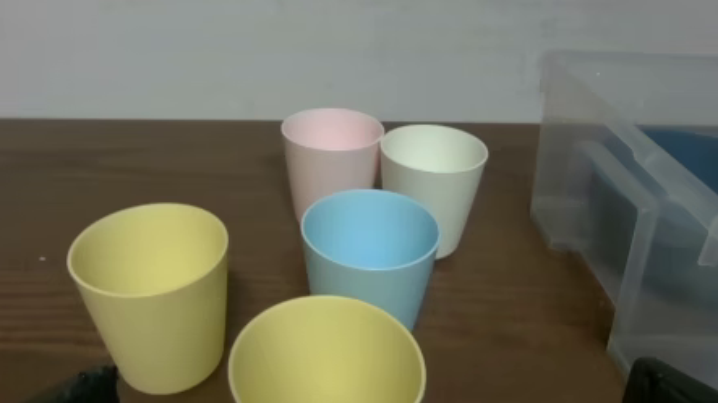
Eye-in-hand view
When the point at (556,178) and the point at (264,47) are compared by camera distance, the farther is the point at (264,47).
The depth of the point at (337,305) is 9 in.
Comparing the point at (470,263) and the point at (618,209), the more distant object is the point at (470,263).
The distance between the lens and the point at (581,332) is 13 in.
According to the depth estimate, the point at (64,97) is 23 in from the camera.
